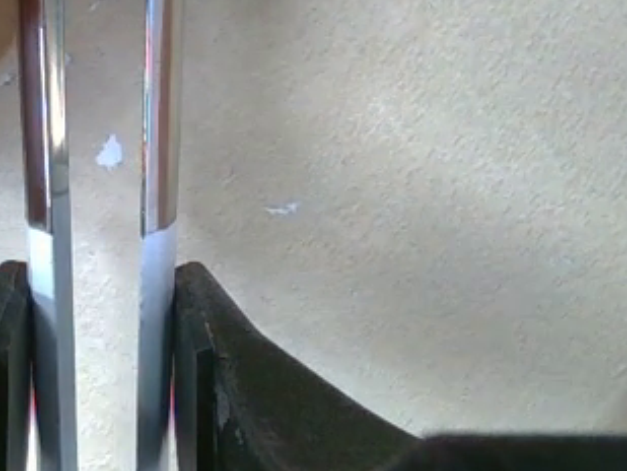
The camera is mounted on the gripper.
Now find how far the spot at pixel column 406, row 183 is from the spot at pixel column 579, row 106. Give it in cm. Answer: 3.4
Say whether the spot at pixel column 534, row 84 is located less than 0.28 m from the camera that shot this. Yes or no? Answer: Yes.
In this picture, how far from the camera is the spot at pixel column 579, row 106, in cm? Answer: 17.7
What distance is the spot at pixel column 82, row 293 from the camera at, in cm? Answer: 18.6
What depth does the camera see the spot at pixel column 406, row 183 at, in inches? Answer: 7.1
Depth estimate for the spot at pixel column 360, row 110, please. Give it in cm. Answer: 17.6
